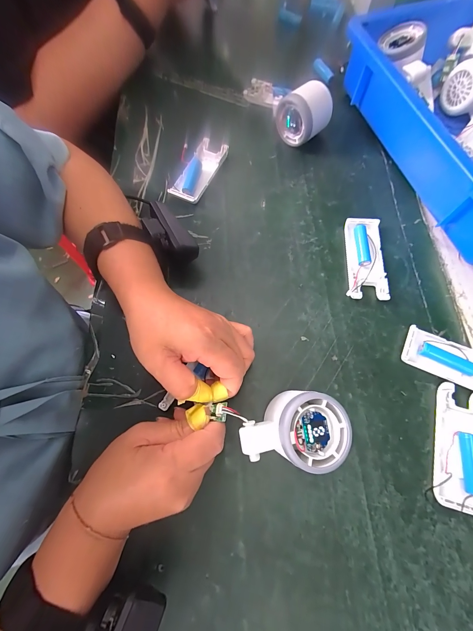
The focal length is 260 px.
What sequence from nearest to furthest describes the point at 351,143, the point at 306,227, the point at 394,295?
the point at 394,295, the point at 306,227, the point at 351,143

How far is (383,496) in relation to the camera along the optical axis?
0.235 m

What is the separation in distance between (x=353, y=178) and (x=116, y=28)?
1.273 ft

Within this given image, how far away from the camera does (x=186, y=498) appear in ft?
0.617

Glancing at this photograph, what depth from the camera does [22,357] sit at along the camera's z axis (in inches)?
8.71

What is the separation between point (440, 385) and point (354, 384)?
0.265 feet

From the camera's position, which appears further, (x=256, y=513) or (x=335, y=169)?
(x=335, y=169)

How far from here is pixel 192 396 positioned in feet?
0.691

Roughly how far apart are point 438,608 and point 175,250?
1.246ft

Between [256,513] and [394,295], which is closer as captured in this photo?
[256,513]

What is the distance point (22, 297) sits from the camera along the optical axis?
8.62 inches

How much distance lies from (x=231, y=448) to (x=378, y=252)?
0.274 meters

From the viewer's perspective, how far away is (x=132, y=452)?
0.193m

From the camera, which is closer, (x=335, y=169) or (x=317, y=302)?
(x=317, y=302)

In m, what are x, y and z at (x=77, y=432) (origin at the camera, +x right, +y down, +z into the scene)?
(-0.155, 0.115, 0.255)

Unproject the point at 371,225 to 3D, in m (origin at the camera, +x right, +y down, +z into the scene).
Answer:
(0.164, -0.109, 0.317)

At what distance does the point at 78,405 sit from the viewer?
0.885 ft

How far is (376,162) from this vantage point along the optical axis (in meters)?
0.353

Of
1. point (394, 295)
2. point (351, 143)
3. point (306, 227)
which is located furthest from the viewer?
point (351, 143)

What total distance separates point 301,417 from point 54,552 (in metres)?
0.198

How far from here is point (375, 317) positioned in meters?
0.290

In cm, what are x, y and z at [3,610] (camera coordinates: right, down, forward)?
(-15.0, 19.0, 16.8)

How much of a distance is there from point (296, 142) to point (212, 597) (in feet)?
1.646
